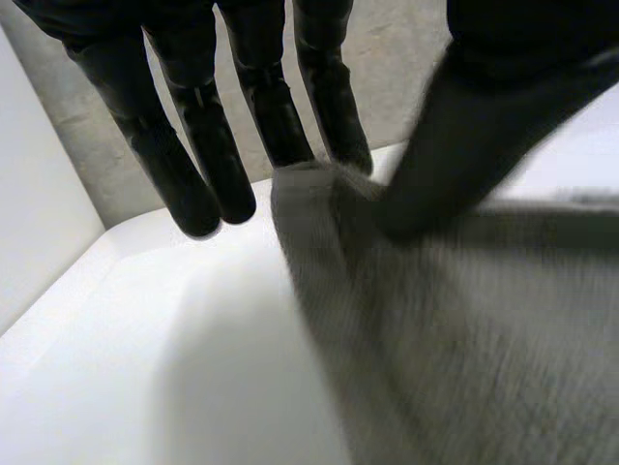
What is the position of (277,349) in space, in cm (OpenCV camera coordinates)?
(-1.7, 5.7, 18.9)

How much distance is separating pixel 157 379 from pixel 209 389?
0.036 metres

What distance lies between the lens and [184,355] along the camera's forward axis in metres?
0.205

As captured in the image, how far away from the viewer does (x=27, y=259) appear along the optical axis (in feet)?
1.145

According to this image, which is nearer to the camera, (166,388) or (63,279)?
(166,388)

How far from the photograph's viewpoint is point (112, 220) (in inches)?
20.08

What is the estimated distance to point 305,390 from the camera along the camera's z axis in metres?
0.160

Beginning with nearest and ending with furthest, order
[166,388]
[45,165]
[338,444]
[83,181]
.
1. [338,444]
2. [166,388]
3. [45,165]
4. [83,181]

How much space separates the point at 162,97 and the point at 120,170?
11.2 cm

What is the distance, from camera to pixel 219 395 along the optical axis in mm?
172

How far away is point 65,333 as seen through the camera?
0.265 metres

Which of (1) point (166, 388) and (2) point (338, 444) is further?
(1) point (166, 388)

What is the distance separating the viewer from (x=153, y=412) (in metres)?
0.173

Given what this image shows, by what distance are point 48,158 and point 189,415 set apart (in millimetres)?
387

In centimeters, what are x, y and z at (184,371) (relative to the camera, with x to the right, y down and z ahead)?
(-6.4, 6.9, 19.3)

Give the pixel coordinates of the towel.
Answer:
(463, 329)

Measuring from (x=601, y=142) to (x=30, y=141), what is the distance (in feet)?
1.858

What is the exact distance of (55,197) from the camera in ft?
1.357
